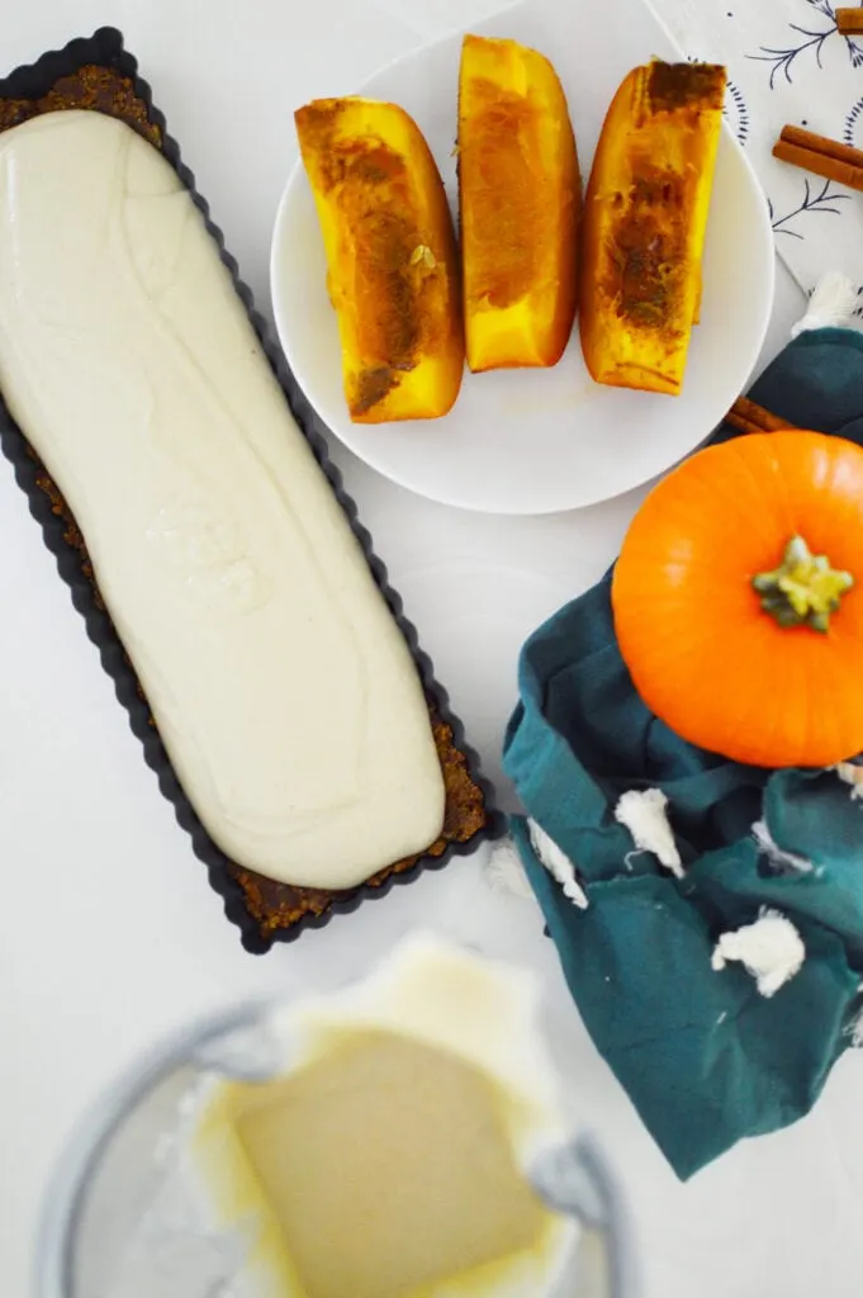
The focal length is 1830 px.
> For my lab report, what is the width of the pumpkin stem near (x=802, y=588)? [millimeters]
The pumpkin stem near (x=802, y=588) has a width of 35 mm.
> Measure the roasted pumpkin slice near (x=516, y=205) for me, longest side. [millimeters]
The length of the roasted pumpkin slice near (x=516, y=205) is about 131 mm.
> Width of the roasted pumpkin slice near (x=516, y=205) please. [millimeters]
Edge to edge, the roasted pumpkin slice near (x=516, y=205) spans 48 mm.
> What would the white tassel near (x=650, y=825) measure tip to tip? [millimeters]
Based on the photo, the length of the white tassel near (x=650, y=825) is estimated at 42 mm.
